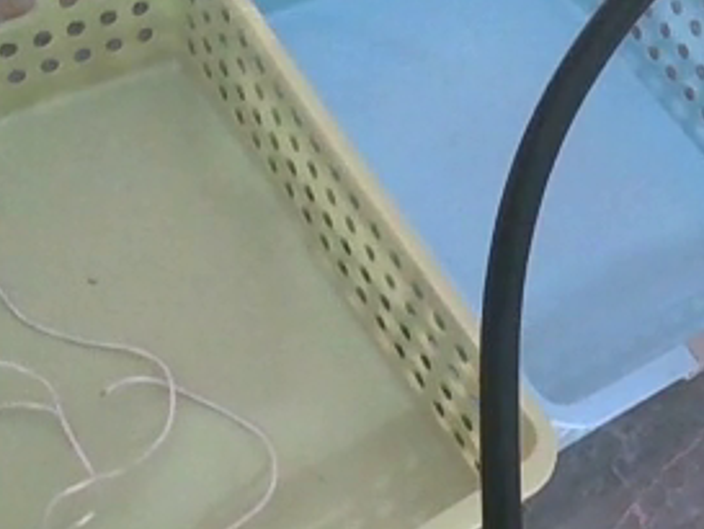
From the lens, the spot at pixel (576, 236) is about 0.478 meters away.
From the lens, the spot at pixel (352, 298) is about 0.438 meters away.
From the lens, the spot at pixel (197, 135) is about 0.488 meters away.
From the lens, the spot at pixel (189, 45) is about 0.493 meters away.
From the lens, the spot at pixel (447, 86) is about 0.519 meters away.
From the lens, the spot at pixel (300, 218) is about 0.454 meters away.
